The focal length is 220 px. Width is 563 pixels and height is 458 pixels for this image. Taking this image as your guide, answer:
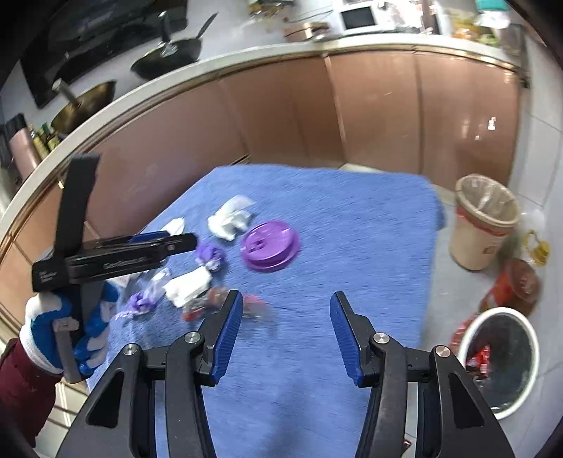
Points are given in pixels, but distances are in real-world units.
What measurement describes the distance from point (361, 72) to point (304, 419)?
109.1 cm

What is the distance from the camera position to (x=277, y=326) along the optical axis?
0.208 meters

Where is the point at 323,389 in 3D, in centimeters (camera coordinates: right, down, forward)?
(3.1, 12.7, 15.1)

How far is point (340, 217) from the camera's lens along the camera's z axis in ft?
0.978

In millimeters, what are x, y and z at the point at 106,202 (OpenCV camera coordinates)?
(-490, -99, 434)

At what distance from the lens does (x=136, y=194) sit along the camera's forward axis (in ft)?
1.623

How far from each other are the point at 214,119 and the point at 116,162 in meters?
0.324

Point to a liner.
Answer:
(491, 198)

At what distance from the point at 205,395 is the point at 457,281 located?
0.804 m

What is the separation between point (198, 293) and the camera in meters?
0.256

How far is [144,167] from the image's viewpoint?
19.04 inches

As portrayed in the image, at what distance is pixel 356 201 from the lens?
12.31 inches

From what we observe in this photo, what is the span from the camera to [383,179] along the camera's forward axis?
0.335m

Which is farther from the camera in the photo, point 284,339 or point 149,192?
point 149,192

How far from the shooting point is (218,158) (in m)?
0.643

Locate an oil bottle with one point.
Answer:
(517, 285)

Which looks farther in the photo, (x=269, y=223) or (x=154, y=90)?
(x=154, y=90)

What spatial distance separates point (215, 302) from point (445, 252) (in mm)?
828

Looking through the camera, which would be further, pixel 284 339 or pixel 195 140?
pixel 195 140

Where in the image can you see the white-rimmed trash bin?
(503,359)
